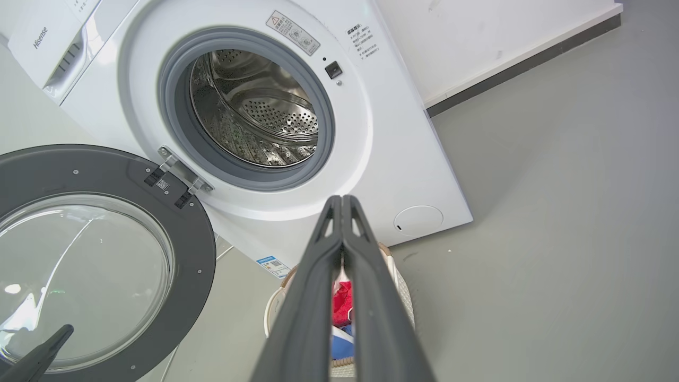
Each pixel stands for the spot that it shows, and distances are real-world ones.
Q: how far point <448, 115> from point <481, 201>
Reply in plain English.
A: Measured in 3D, the distance from point <448, 115> to point <481, 201> is 46.8cm.
Q: What's the range from the camera to point <236, 178>? Reply in plain English.
A: The depth of point <236, 178> is 61.3cm.
Q: How far back from the lens is point <246, 242>? Reply in plain English.
A: From where the picture was taken, point <246, 242> is about 73.5cm away.
